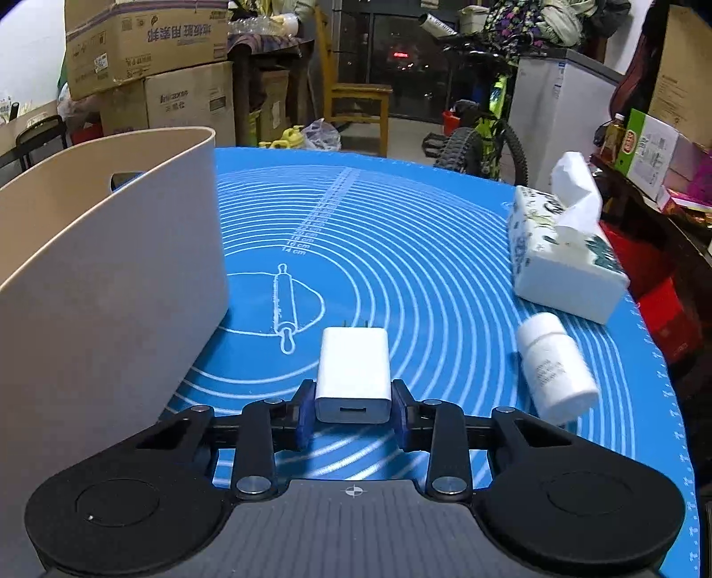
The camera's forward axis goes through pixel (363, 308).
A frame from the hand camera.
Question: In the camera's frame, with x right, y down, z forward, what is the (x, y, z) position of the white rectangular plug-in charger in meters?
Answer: (0.000, 0.024, 0.134)

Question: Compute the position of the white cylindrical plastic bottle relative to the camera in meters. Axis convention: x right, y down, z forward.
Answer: (0.107, 0.027, 0.154)

